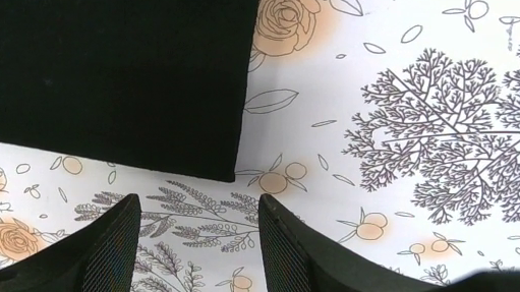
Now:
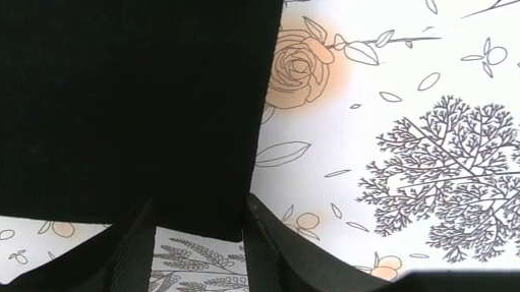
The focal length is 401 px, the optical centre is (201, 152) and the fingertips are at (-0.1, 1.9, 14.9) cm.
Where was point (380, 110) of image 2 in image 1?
[364, 61]
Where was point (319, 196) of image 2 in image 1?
[306, 146]
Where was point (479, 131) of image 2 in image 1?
[462, 87]
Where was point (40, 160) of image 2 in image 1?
[54, 91]
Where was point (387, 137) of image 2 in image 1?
[371, 89]
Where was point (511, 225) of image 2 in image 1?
[496, 187]
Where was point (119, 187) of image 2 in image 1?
[122, 124]
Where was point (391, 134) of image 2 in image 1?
[375, 86]
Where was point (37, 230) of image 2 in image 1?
[49, 166]
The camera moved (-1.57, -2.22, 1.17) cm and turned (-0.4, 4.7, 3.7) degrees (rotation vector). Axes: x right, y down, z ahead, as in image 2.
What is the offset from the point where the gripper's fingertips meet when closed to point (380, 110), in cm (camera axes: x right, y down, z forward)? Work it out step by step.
Same point in image 1: (364, 61)
Lens distortion: small
Without the rotation = (364, 61) rotated by (0.4, -4.7, -3.7) degrees = (321, 52)
Parallax in x = 321 - 380 = -59 px
Pixels from centre = 321 - 201 = 120 px
Depth = (focal length * move right - pixels from centre * move ahead) / parallax = (401 * (-1.57) - 120 * 1.17) / (-59) = (-629.57 - 140.4) / (-59) = -769.97 / (-59) = 13.1 cm
Right of the camera = (x - centre x) * depth / focal length = (380 - 201) * 13.1 / 401 = 5.8 cm
Down from the camera = (y - centre y) * depth / focal length = (110 - 152) * 13.1 / 401 = -1.4 cm
Offset = (right, down, depth) - fingertips = (5.8, -1.4, 13.1) - (-0.1, 1.9, 14.9) = (5.9, -3.3, -1.8) cm
Would closing now pinch that exact spot? no
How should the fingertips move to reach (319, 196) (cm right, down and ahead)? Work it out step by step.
Same point in image 1: (306, 146)
Lens distortion: small
Without the rotation = (306, 146) rotated by (0.4, -4.7, -3.7) degrees = (271, 138)
Parallax in y = 138 - 196 = -58 px
Pixels from centre = 138 - 152 = -14 px
Depth = (focal length * move down - pixels from centre * move ahead) / parallax = (401 * (-2.22) - (-14) * 1.17) / (-58) = (-890.22 - (-16.38)) / (-58) = -873.84 / (-58) = 15.1 cm
Right of the camera = (x - centre x) * depth / focal length = (319 - 201) * 15.1 / 401 = 4.4 cm
Down from the camera = (y - centre y) * depth / focal length = (196 - 152) * 15.1 / 401 = 1.7 cm
Offset = (right, down, depth) - fingertips = (4.4, 1.7, 15.1) - (-0.1, 1.9, 14.9) = (4.5, -0.2, 0.2) cm
Would closing now pinch that exact spot? maybe
